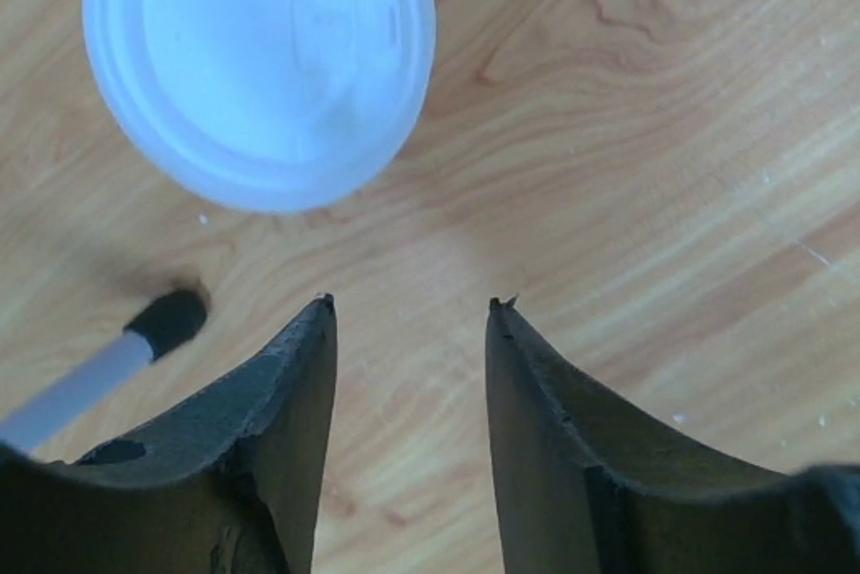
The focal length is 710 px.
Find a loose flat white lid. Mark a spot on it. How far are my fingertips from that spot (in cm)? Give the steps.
Where the fingertips would meet: pixel (410, 314), depth: about 14.9 cm
Loose flat white lid: pixel (258, 18), depth: about 18.9 cm
Forward = object depth - fingertip depth = 18.9 - 14.9 = 4.0 cm
Right of the fingertips: about -4.1 cm
Down from the fingertips: about -7.4 cm
Straight-line distance = sqrt(forward^2 + right^2 + down^2) = sqrt(4.0^2 + (-4.1)^2 + (-7.4)^2) = 9.4 cm
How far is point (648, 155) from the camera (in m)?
0.226
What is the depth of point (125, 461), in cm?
6.9
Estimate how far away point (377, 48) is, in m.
0.188
